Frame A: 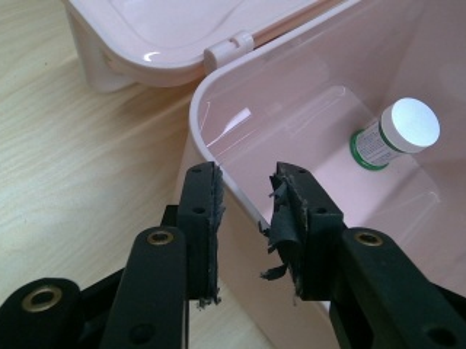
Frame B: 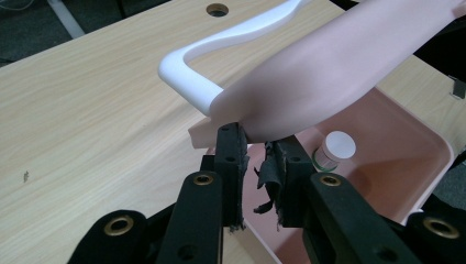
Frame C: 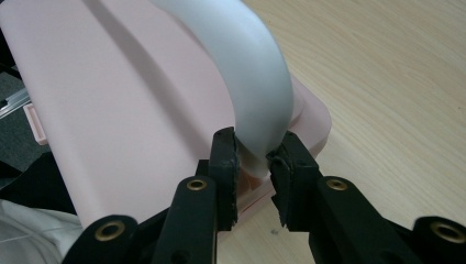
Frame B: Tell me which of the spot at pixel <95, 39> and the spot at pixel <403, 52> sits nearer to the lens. The spot at pixel <403, 52>
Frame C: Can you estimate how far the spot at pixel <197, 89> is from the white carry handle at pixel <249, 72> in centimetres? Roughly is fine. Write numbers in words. Nine centimetres
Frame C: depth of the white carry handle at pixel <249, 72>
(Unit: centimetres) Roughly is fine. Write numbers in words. Seven centimetres
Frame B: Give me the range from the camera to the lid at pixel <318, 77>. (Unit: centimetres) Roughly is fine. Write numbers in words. Eight centimetres
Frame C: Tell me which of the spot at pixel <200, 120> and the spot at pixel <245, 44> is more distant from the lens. The spot at pixel <200, 120>
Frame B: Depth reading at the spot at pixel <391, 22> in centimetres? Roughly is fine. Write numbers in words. Eleven centimetres
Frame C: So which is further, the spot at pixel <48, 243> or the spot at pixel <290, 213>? The spot at pixel <48, 243>
